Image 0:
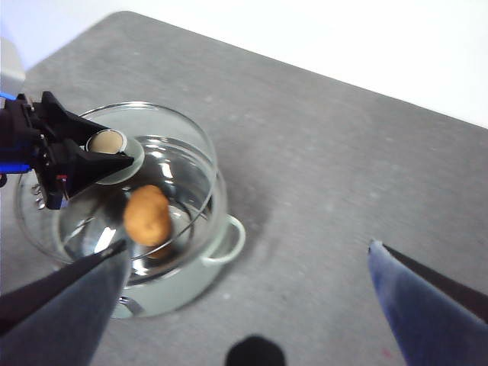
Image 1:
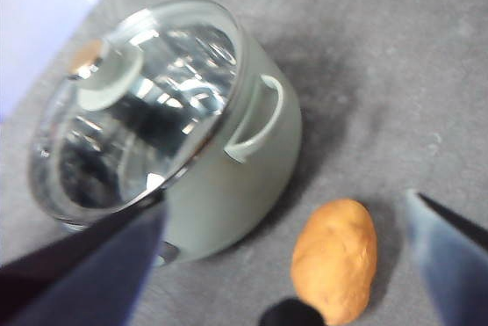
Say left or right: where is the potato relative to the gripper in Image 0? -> left
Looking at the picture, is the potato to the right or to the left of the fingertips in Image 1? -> right
